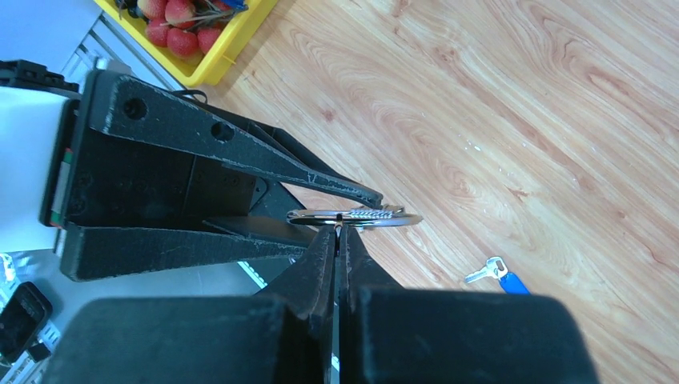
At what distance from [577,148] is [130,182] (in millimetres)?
457

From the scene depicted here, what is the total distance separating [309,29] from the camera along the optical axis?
47.7 cm

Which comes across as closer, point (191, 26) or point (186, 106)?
point (186, 106)

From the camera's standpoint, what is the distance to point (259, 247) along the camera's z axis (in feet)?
0.509

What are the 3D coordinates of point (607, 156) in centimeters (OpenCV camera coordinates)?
(31.6, -3.9, 39.6)

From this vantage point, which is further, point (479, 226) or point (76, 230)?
point (479, 226)

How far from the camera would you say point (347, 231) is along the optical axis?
0.434 feet

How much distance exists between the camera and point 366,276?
88mm

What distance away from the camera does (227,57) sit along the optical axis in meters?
0.479

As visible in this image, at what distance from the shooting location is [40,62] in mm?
546

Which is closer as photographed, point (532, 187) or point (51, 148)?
point (51, 148)

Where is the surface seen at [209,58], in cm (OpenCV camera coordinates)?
(-16.4, -17.1, 44.3)

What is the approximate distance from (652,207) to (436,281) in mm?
256

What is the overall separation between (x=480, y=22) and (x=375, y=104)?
162 mm

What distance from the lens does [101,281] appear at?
1.868 ft

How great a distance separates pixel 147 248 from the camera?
13.4 cm

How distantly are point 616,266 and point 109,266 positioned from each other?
1.626 feet

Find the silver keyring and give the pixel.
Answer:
[401,218]
